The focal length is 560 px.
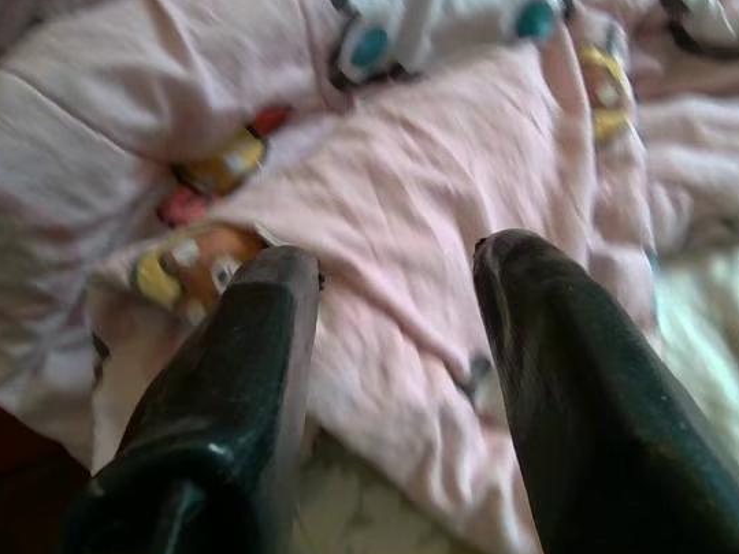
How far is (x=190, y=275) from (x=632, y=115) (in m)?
0.23

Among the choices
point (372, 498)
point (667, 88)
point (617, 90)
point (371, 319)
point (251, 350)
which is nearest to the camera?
point (251, 350)

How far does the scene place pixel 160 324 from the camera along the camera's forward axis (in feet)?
0.72

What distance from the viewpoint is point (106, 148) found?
244mm

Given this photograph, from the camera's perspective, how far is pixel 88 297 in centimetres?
22.5

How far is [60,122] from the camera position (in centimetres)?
23.0

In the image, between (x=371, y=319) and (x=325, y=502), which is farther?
(x=325, y=502)

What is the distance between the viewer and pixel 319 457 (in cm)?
23.6

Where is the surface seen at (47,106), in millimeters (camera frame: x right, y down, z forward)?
(-135, -72, 227)

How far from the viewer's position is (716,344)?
0.25 m

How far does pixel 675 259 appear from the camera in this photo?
28.2 centimetres

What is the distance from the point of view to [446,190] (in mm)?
227

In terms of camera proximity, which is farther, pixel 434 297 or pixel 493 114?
pixel 493 114

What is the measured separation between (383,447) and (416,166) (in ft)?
0.38

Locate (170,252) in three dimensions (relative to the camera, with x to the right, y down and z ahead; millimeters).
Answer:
(-75, -9, 206)

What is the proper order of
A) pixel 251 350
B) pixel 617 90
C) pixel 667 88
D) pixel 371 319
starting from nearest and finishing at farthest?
1. pixel 251 350
2. pixel 371 319
3. pixel 617 90
4. pixel 667 88

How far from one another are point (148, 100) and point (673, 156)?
0.26m

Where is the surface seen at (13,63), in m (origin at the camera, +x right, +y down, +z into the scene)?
(-0.151, -0.090, 0.229)

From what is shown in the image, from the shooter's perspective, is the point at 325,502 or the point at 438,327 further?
the point at 325,502

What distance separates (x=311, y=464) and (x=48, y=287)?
0.16m

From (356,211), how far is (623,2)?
0.768ft

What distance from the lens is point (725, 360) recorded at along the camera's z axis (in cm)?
24.5

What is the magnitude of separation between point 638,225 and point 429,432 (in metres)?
0.14
